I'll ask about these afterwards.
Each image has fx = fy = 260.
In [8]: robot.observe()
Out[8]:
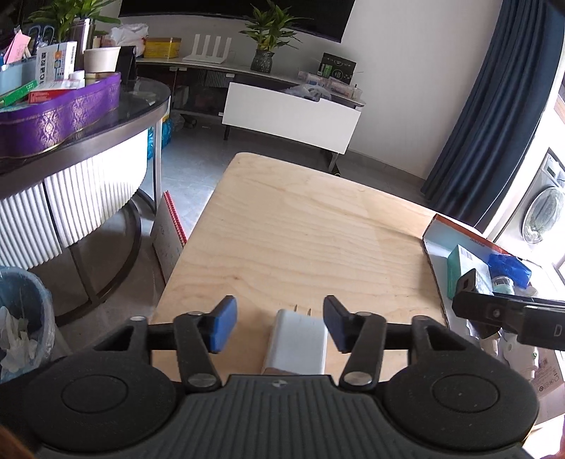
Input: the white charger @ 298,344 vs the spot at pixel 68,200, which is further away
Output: Farther: the spot at pixel 68,200
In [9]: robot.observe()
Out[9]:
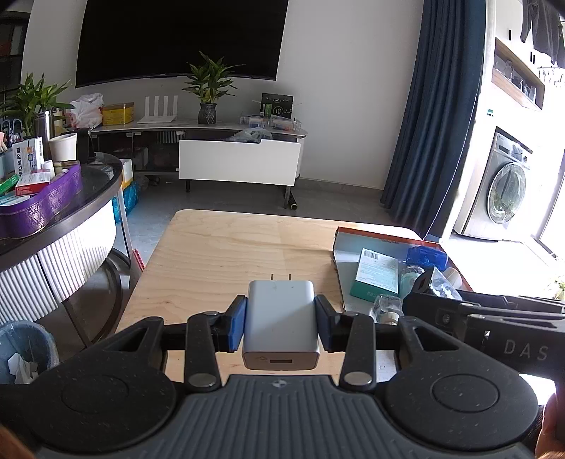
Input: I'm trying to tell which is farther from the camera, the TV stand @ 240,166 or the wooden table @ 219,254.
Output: I'd go with the TV stand.
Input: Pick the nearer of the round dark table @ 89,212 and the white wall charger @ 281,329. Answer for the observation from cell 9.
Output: It looks like the white wall charger is nearer.
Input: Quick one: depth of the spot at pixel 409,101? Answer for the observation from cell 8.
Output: The spot at pixel 409,101 sits about 1316 millimetres away.
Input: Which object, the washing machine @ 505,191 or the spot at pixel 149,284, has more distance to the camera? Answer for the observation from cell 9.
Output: The washing machine @ 505,191 sits farther back.
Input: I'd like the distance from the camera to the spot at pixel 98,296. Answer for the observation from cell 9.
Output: Around 726 millimetres.
